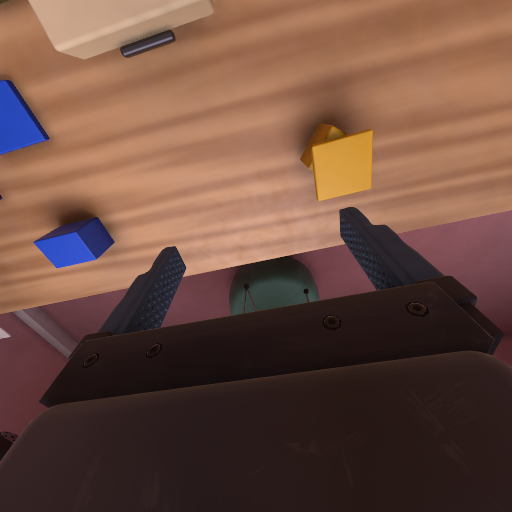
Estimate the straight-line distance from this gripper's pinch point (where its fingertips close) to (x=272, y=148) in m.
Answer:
0.209

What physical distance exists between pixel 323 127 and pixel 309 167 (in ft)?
0.170

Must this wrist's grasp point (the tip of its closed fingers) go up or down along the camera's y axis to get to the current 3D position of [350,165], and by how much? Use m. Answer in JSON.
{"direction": "up", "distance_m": 0.093}

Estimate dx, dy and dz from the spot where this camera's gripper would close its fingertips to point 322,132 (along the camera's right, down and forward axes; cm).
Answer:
(7.8, -13.6, 11.1)

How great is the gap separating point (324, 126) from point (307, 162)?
0.143 ft

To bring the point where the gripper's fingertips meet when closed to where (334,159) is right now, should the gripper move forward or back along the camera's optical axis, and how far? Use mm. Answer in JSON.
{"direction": "forward", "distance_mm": 98}

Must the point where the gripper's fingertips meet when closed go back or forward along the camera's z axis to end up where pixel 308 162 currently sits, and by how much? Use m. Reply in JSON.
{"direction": "forward", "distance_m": 0.119}

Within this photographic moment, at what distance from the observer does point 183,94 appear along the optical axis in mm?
274

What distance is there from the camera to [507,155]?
31.4 cm

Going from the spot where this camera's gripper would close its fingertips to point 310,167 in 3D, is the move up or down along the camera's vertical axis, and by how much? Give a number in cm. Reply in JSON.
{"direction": "up", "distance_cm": 9.5}

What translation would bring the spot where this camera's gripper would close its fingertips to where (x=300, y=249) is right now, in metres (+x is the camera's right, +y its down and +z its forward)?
(0.079, -0.001, 0.245)

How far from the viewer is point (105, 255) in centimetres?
40.2

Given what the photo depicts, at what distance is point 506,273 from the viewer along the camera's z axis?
1378 millimetres

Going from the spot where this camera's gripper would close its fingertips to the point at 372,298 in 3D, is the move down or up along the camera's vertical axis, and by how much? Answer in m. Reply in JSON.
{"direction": "down", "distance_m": 0.022}

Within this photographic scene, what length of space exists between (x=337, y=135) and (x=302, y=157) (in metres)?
0.064

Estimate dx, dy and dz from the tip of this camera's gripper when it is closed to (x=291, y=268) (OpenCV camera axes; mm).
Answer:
(188, 77, 1030)

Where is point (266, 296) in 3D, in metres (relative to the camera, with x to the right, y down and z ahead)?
(0.056, 0.215, 1.178)

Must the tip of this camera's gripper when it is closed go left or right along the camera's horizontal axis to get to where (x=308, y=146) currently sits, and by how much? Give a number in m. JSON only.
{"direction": "right", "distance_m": 0.069}

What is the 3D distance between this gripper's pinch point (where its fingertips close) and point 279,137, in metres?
0.213

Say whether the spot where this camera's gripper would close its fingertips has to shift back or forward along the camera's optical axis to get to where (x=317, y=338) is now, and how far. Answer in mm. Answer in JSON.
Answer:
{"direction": "back", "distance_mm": 97}
